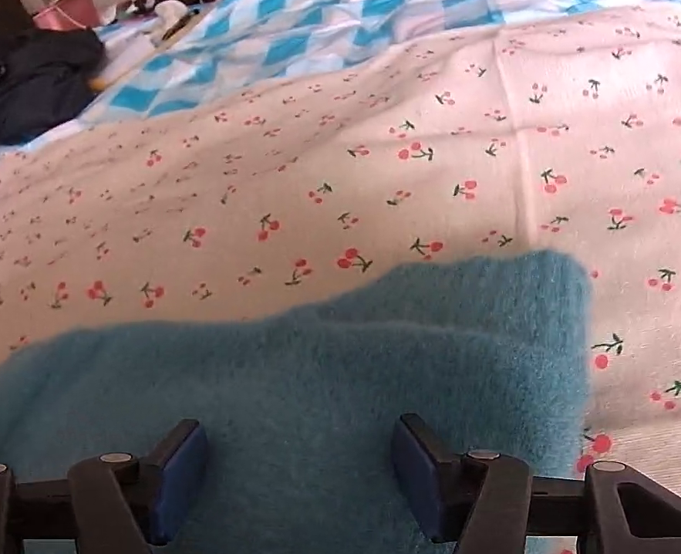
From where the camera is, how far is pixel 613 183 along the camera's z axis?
0.251 m

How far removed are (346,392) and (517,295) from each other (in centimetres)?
5.6

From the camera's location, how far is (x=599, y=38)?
1.101 feet

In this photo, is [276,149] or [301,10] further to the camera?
[301,10]

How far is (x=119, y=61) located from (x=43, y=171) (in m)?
0.382

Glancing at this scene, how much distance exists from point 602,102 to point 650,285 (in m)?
0.139

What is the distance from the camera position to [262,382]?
0.505 ft

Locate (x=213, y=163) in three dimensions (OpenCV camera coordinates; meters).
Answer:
(-0.092, -0.084, 0.410)

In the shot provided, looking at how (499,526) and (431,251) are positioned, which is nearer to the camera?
(499,526)

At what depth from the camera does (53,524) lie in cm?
7.9

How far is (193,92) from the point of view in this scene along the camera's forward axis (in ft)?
1.905

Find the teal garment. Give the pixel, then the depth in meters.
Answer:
[305, 378], 0.154 meters

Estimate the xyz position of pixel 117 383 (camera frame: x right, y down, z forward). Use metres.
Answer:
(-0.067, 0.032, 0.162)

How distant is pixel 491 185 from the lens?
27.5cm

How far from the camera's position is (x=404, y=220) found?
278mm

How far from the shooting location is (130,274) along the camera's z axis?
1.030 ft

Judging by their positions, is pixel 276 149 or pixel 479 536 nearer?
pixel 479 536

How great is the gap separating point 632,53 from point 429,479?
0.955 feet
